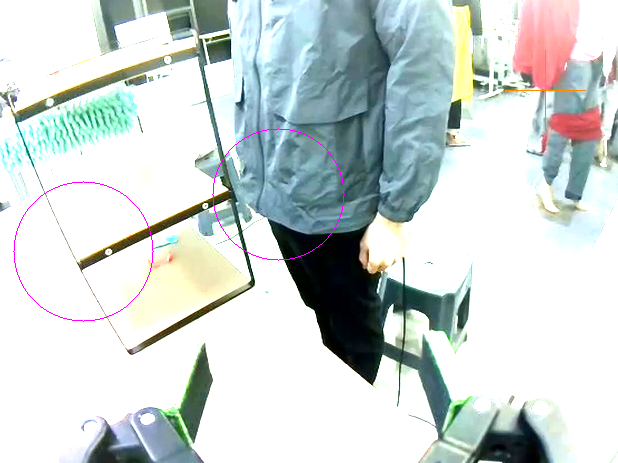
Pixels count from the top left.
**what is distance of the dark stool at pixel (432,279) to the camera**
1.24 meters.

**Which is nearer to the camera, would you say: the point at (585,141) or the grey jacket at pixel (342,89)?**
The grey jacket at pixel (342,89).

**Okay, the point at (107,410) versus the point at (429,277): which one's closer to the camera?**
The point at (107,410).

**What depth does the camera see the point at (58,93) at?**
0.31 meters.

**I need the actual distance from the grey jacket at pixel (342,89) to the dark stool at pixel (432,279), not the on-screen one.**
0.82 meters.

